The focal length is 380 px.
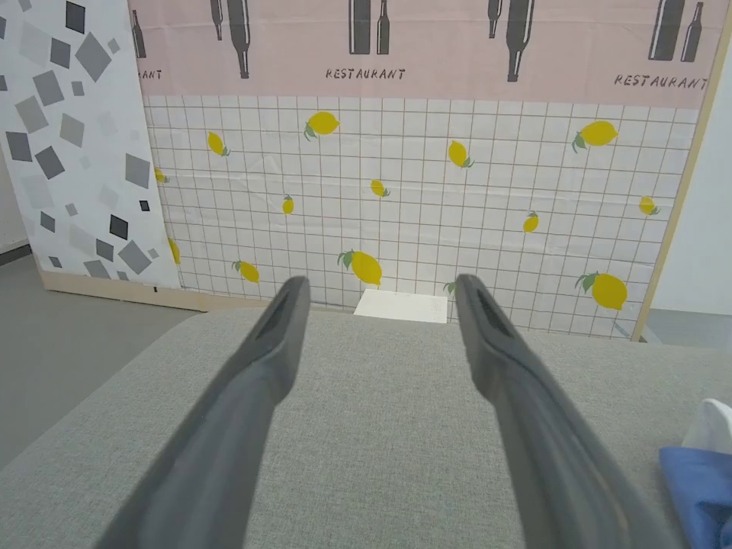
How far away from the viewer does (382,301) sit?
97.1 centimetres

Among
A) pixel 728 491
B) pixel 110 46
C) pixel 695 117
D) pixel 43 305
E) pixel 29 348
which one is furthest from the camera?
pixel 43 305

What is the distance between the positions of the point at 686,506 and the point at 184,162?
1.114m

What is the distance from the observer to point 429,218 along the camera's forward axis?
918 mm

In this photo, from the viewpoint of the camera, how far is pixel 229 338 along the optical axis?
43.9 centimetres

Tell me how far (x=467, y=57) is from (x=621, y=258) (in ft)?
1.883

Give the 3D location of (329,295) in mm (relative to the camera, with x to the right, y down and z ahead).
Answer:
(-106, 58, 1071)

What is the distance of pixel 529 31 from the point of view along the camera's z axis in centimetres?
71.8

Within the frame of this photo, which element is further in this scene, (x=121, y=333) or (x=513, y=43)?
(x=121, y=333)

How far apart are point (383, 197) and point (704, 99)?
685 millimetres

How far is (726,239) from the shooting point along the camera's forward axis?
96.2cm

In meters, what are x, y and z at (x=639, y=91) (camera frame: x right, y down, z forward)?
(0.548, -0.368, 0.721)

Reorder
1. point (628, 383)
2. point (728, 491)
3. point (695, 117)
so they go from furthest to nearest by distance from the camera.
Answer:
point (695, 117) > point (628, 383) > point (728, 491)

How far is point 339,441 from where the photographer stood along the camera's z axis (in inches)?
11.60

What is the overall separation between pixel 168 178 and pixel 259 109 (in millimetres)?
343

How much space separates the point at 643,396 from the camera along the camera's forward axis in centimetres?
33.5

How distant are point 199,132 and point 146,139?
16.1 centimetres

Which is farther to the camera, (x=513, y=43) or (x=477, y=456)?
(x=513, y=43)

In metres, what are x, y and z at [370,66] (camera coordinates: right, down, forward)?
(0.010, -0.454, 0.801)

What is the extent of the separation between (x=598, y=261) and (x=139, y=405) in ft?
3.062

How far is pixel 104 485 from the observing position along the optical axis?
10.30 inches

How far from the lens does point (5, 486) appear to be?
0.852 ft

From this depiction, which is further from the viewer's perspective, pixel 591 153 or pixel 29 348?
pixel 29 348
